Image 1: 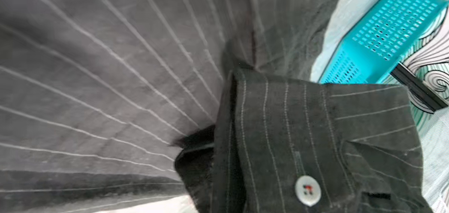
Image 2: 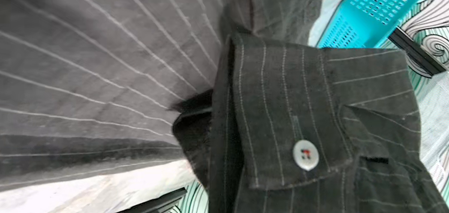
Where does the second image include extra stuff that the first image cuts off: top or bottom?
bottom

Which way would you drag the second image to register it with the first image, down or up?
down

